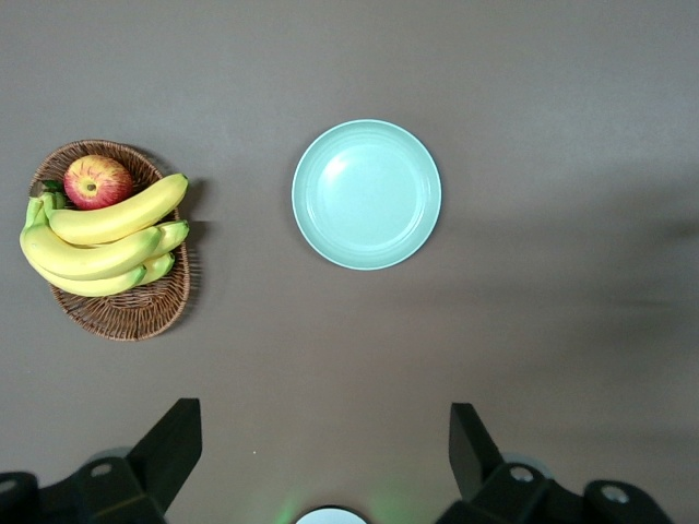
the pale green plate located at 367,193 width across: 20 cm
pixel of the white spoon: not found
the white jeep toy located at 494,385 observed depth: not in view
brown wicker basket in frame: yes
